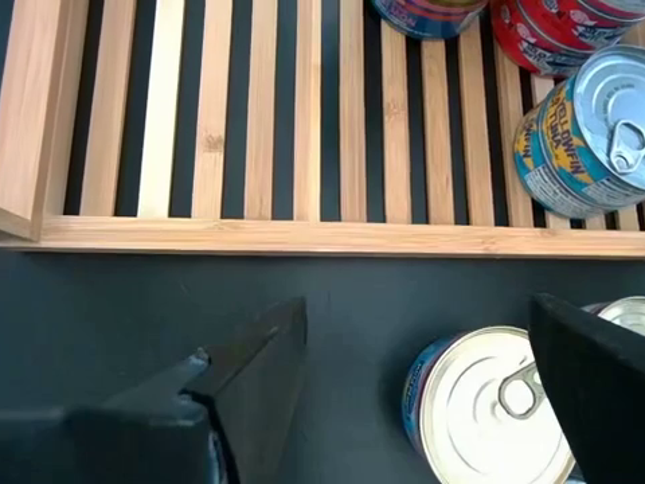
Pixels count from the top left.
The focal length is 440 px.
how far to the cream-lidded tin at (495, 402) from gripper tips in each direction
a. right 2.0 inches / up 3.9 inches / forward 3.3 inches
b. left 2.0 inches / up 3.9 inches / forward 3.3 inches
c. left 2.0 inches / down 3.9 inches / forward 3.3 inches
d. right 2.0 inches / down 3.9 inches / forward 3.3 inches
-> d
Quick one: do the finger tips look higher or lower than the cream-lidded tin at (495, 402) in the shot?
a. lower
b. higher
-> b
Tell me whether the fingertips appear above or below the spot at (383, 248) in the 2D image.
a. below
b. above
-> a
